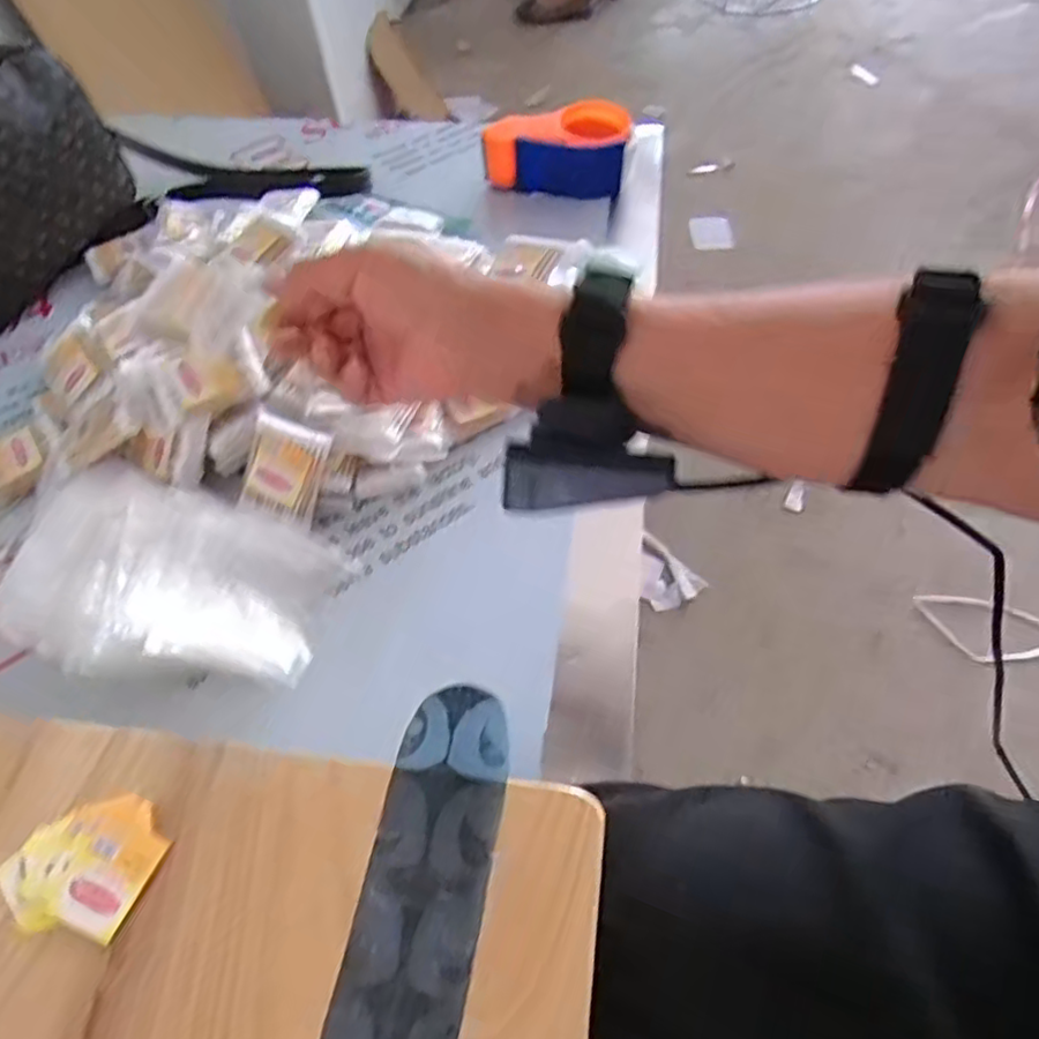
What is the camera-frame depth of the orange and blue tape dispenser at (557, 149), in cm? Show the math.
Opposite edges: (481, 136), (631, 136)
Real size across the line of sight ≈ 16.3 cm
Apparent size = 631 − 481 = 150 px
Focal length ≈ 740 px
Distance = focal length × real size ÷ apparent size = 740 × 16.3 ÷ 150 = 80.4 cm
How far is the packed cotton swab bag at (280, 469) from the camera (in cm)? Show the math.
Opposite edges: (296, 422), (273, 512)
Real size across the line of sight ≈ 6.7 cm
Apparent size = √((296 − 273)² + (512 − 422)²) = 93 px
Distance = focal length × real size ÷ apparent size = 740 × 6.7 ÷ 93 = 53.3 cm
